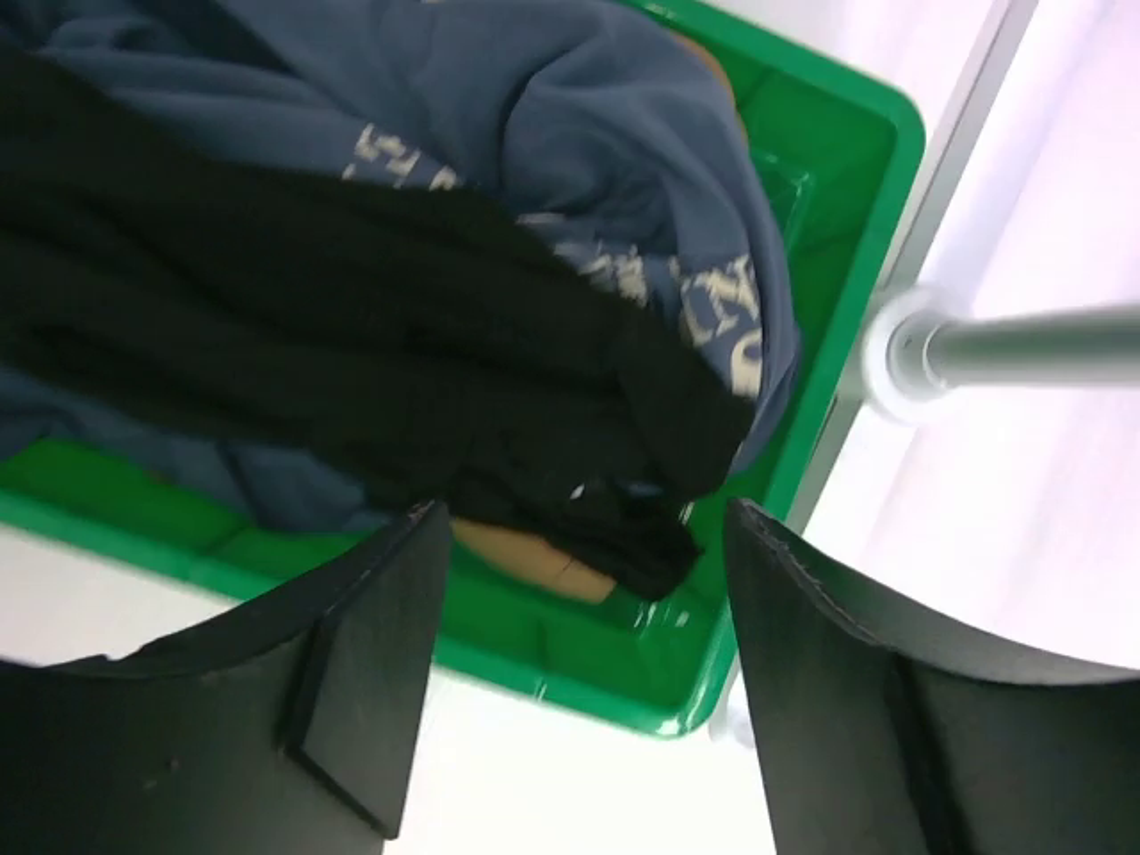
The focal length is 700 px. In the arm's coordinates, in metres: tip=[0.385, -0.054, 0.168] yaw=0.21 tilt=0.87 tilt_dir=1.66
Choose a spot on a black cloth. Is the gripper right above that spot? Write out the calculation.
Black cloth: at (398, 333)
Spot straight below the gripper: (550, 481)
Error right in the image ≈ -0.045 m
Error up in the image ≈ 0.046 m
Image right, in the arm's axes = (cos(yaw), sin(yaw)) = (cos(0.21), sin(0.21)) = (0.978, 0.208)
Image up, in the arm's axes = (-sin(yaw), cos(yaw)) = (-0.208, 0.978)
Move = error right × image right + error up × image up = -0.045 × (0.978, 0.208) + 0.046 × (-0.208, 0.978) = (-0.054, 0.036) m
New position = tip + move = (0.385, -0.054) + (-0.054, 0.036) = (0.331, -0.018) m
Distance to move = √((-0.054)² + 0.036²) = 0.065 m
Lined up (within 0.02 m)? 0.065 ≥ 0.02, so no
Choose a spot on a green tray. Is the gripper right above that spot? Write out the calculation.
Green tray: at (838, 138)
Spot straight below the gripper: (550, 481)
Error right in the image ≈ 0.110 m
Error up in the image ≈ 0.127 m
Image right, in the arm's axes = (cos(yaw), sin(yaw)) = (cos(0.21), sin(0.21)) = (0.978, 0.208)
Image up, in the arm's axes = (-sin(yaw), cos(yaw)) = (-0.208, 0.978)
Move = error right × image right + error up × image up = 0.110 × (0.978, 0.208) + 0.127 × (-0.208, 0.978) = (0.081, 0.147) m
New position = tip + move = (0.385, -0.054) + (0.081, 0.147) = (0.466, 0.093) m
Distance to move = √(0.081² + 0.147²) = 0.168 m
Lined up (within 0.02 m)? 0.168 ≥ 0.02, so no
